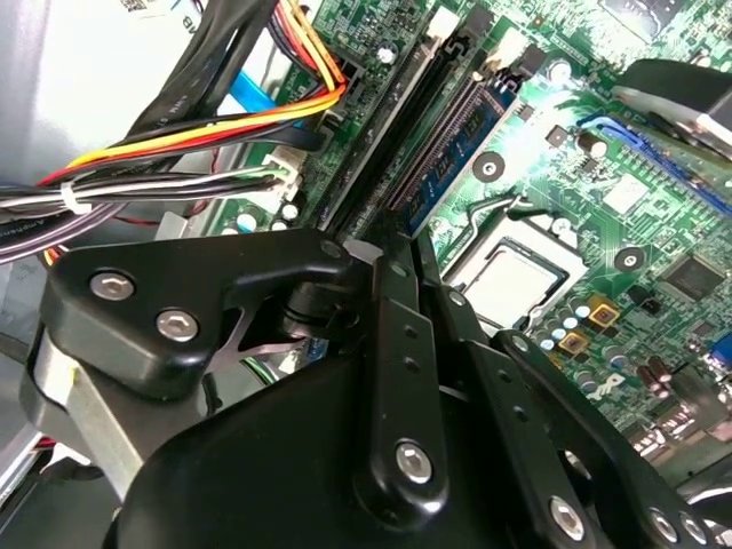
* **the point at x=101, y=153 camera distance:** 12.1 cm
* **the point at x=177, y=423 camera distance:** 7.2 cm
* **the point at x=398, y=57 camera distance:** 15.2 cm
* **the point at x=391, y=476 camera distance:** 6.2 cm
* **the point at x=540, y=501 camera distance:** 6.7 cm
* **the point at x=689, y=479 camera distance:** 18.3 cm
